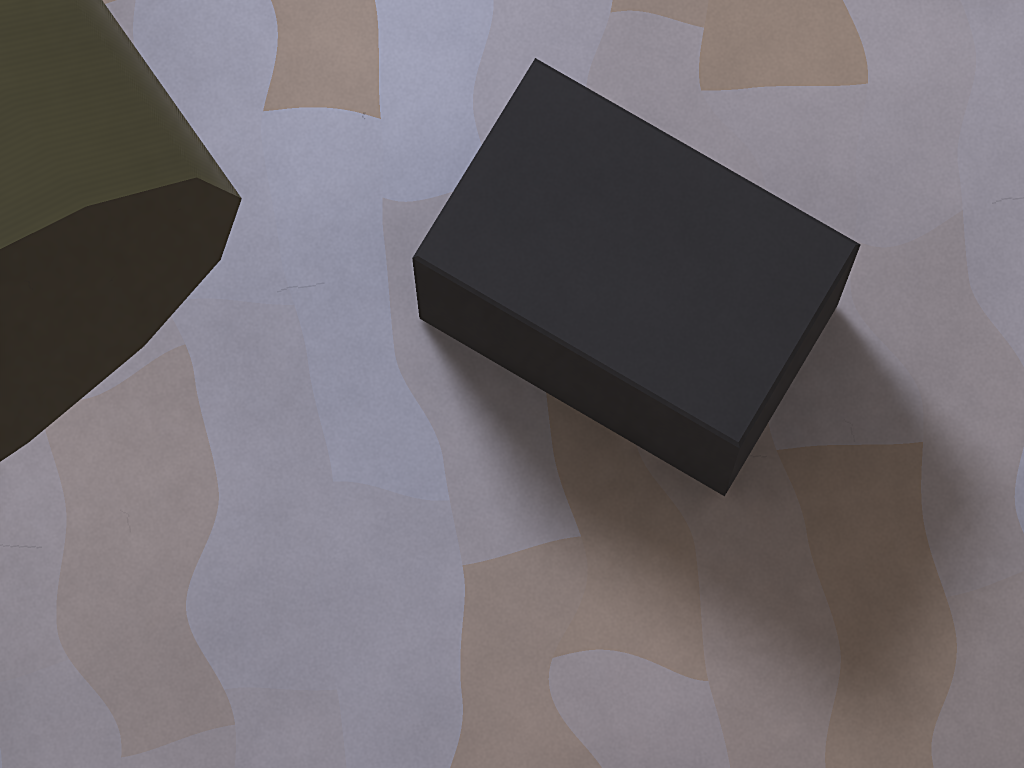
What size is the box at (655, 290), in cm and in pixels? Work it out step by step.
Actual size ≈ 7.9 cm
Edge pixels: (462, 178), (796, 372)
Size in the image = √((796 - 462)² + (372 - 178)²) = 386 px
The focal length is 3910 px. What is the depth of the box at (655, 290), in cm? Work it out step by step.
Distance from the camera = focal length · actual size / size in the image = 3910 · 7.9 / 386 = 80.0 cm
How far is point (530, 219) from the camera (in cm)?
77.2
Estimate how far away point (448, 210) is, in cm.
77.2
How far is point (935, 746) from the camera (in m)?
0.81
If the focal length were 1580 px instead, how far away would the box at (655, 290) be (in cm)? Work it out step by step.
Distance from the camera = focal length · actual size / size in the image = 1580 · 7.9 / 386 = 32.3 cm
